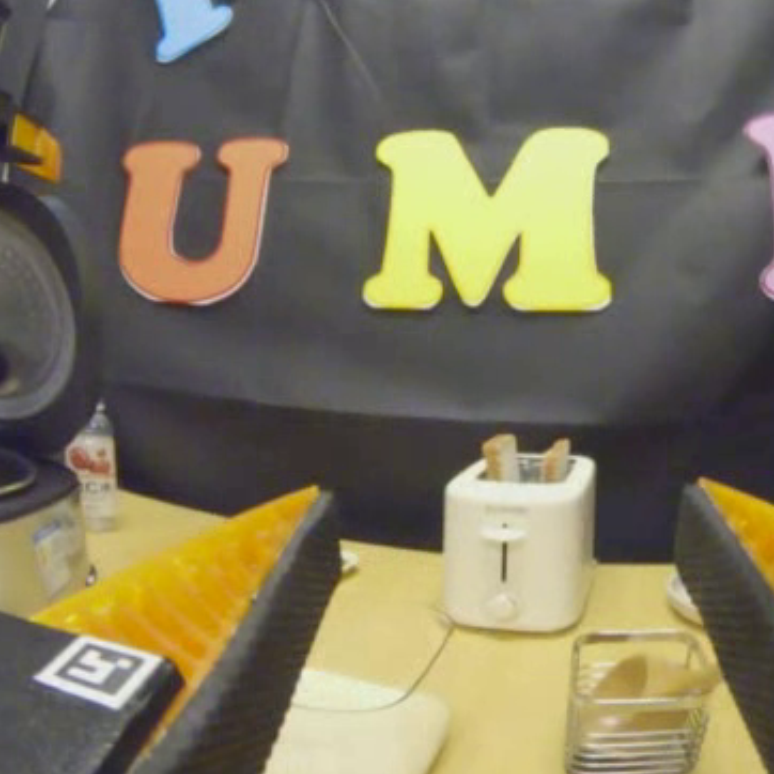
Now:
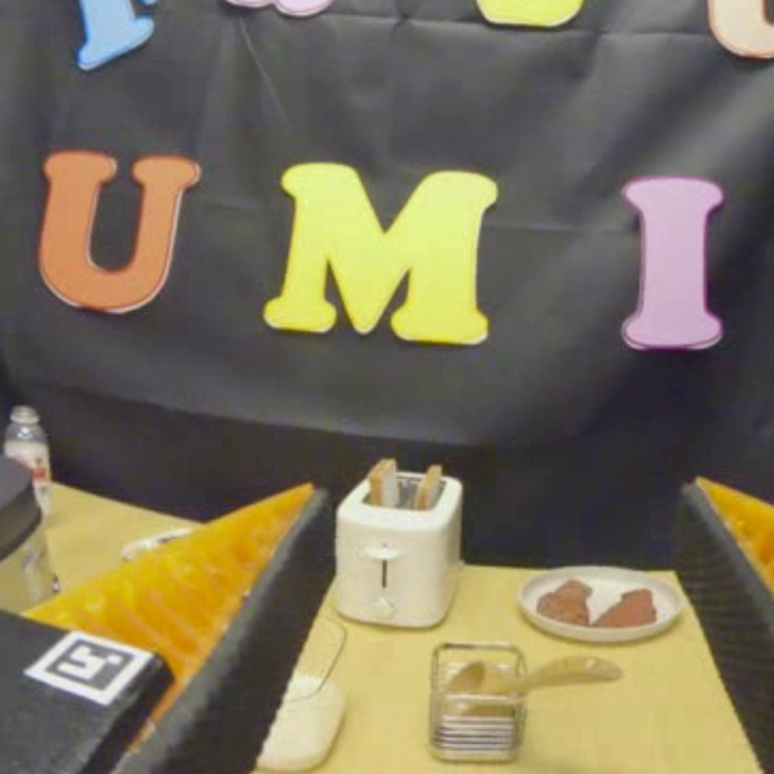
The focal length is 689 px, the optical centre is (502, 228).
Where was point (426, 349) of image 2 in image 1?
[545, 319]
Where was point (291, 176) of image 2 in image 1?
[386, 147]
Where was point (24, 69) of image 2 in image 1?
[101, 70]
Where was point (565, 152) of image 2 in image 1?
[676, 100]
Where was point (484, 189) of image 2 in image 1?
[593, 143]
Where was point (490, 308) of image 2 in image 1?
[612, 270]
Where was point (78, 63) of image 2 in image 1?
[156, 57]
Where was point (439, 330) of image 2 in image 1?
[557, 297]
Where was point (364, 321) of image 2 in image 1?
[474, 293]
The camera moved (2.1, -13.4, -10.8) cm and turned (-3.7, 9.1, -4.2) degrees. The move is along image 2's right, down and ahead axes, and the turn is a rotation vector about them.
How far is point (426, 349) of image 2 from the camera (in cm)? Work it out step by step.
In image 1: (545, 319)
Lens distortion: too large to triangulate
Depth by eye ≈ 107.9 cm
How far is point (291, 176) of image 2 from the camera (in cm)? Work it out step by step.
In image 1: (386, 147)
Lens distortion: too large to triangulate
Depth by eye ≈ 112.2 cm
